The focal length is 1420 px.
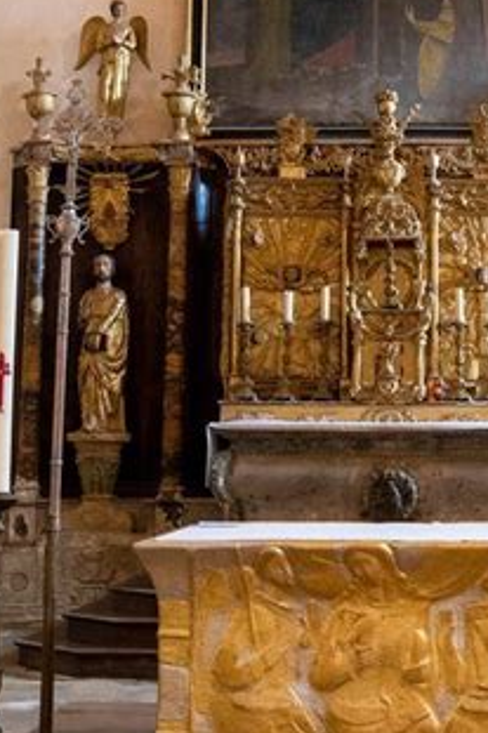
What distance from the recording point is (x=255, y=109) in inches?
409

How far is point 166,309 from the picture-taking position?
1018cm

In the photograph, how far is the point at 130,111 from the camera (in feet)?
35.1

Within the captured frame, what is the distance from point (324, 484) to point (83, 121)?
3.37m

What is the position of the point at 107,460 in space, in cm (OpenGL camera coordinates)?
(-94, -64, -1005)

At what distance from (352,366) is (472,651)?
18.0 ft

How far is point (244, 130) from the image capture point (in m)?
10.3

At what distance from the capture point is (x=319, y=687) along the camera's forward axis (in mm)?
4498

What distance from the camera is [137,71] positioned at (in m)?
10.7

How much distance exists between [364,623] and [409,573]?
0.20 metres

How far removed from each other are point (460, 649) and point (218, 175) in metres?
6.39

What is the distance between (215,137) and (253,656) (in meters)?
6.36

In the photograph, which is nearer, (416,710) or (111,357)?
(416,710)

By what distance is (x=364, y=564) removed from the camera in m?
4.46

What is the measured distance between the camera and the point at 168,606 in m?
4.57

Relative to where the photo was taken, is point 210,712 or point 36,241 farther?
point 36,241

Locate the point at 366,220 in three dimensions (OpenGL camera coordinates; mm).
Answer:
(865, 1029, -9936)

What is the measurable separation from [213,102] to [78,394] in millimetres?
2345

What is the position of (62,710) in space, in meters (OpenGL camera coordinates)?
(-0.84, -1.58, -6.89)

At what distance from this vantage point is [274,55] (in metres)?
10.4

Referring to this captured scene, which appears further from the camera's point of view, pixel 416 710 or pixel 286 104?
pixel 286 104
